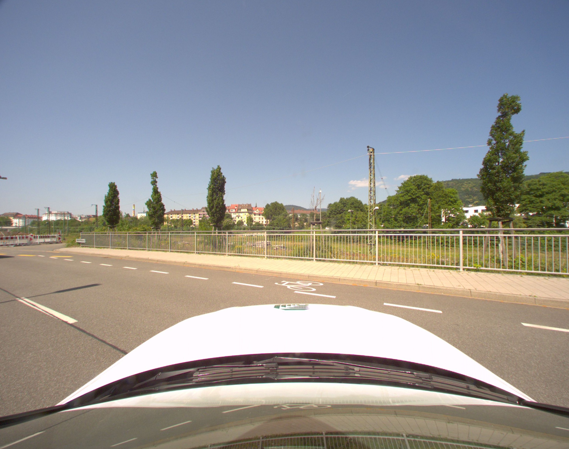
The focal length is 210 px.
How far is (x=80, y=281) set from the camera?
663 centimetres

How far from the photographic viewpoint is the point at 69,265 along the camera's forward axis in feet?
32.1

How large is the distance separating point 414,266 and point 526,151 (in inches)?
209

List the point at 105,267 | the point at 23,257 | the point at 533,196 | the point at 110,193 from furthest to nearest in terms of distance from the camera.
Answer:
the point at 533,196, the point at 110,193, the point at 23,257, the point at 105,267

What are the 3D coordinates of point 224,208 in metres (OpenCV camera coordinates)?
(-4.37, -1.01, 14.50)

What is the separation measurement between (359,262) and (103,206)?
24.0m

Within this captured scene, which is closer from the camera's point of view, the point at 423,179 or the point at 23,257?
the point at 23,257

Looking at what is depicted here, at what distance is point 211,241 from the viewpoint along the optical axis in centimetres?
1391

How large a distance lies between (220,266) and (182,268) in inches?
67.8

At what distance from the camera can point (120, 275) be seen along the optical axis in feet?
24.1

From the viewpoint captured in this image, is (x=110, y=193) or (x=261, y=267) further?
(x=110, y=193)

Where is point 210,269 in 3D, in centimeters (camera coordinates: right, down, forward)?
(-310, 180, 848)

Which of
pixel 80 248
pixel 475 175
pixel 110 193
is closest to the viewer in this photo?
pixel 475 175

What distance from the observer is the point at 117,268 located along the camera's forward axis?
8.85 m

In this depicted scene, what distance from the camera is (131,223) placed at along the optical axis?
105 feet

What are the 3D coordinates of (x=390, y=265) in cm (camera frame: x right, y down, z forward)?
(368, 150, 767)

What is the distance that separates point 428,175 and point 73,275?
305 ft

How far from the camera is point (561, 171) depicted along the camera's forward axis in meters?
58.0

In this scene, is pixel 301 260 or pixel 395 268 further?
pixel 301 260

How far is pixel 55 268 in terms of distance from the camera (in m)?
8.98

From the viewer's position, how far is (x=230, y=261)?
942 cm

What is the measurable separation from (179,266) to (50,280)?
376cm

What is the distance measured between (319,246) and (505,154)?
7.71 meters
